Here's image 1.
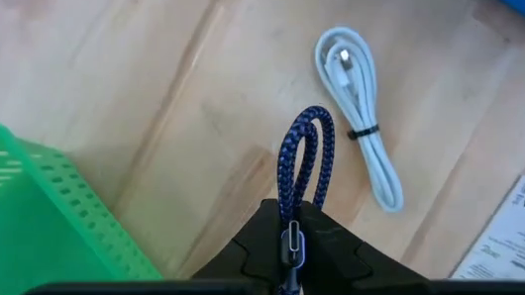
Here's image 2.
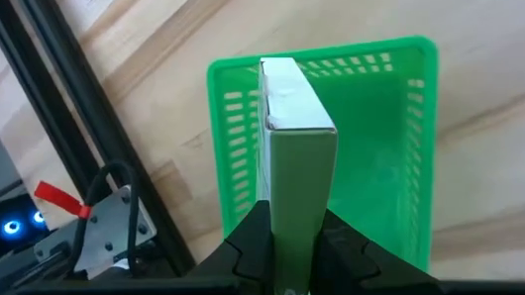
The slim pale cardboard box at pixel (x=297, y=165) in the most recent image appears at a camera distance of 7 cm.
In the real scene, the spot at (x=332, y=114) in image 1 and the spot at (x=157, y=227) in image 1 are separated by 13 cm, point to point.
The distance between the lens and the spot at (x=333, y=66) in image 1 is 19 cm.
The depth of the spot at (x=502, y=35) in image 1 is 22 cm.
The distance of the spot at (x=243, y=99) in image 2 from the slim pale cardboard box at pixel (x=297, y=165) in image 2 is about 13 cm.
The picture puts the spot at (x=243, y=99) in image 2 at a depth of 19 cm.
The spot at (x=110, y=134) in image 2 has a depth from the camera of 28 cm.
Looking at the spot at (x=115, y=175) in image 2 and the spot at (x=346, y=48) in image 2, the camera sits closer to the spot at (x=346, y=48) in image 2.
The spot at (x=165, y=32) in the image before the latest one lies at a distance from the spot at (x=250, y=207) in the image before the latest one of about 12 cm.
